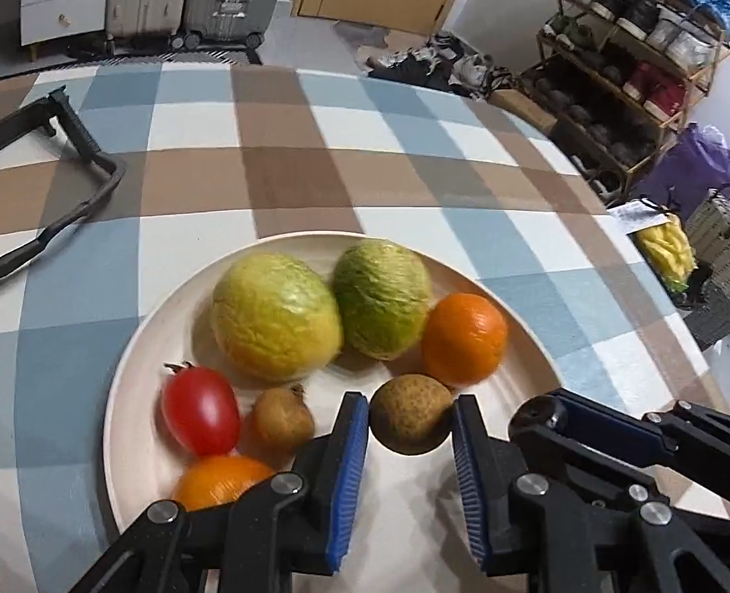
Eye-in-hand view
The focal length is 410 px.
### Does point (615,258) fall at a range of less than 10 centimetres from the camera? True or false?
False

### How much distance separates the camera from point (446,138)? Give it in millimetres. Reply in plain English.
The camera sees point (446,138) at a depth of 356 millimetres.

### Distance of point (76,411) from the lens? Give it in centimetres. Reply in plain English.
The camera sees point (76,411) at a depth of 13.5 centimetres.

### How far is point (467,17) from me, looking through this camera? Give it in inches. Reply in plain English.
The range from the camera to point (467,17) is 78.7 inches.

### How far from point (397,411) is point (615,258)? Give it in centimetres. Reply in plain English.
Point (615,258) and point (397,411) sit about 31.5 centimetres from each other.

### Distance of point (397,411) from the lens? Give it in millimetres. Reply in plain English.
Point (397,411) sits 121 millimetres from the camera.

